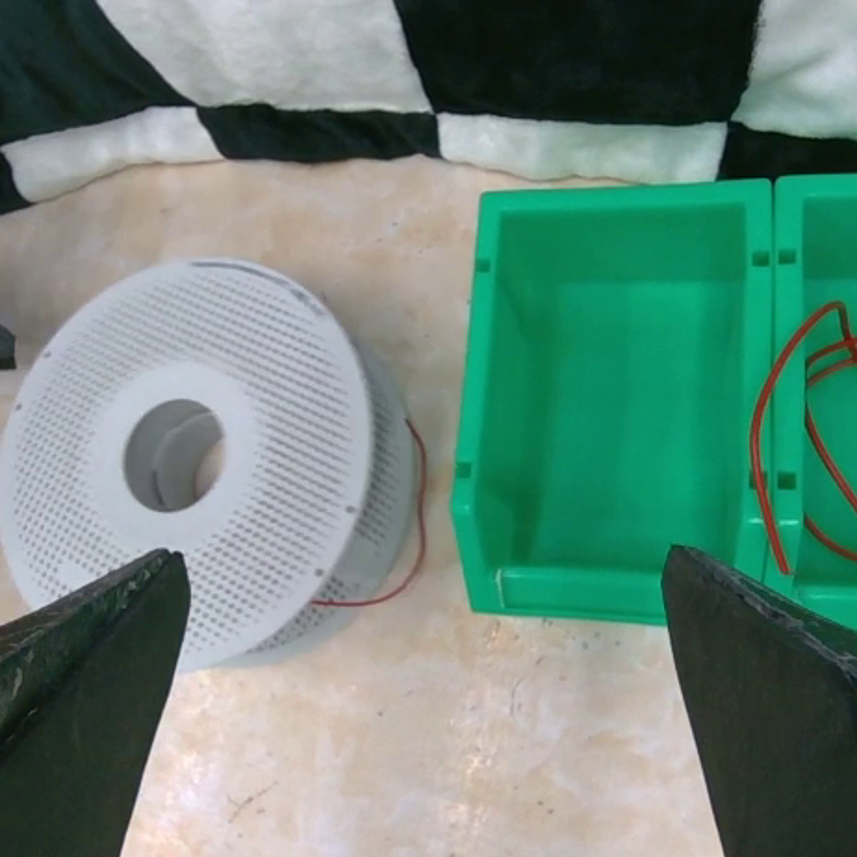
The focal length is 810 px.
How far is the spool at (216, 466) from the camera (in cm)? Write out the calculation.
Real size ≈ 20.8 cm
Edge pixels: (25, 385), (402, 545)
Apparent size = √((402 − 25)² + (545 − 385)²) = 410 px
Distance = focal length × real size / apparent size = 810 × 20.8 / 410 = 41.1 cm
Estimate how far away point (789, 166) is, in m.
0.369
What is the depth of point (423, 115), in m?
0.415
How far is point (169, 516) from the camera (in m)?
0.368
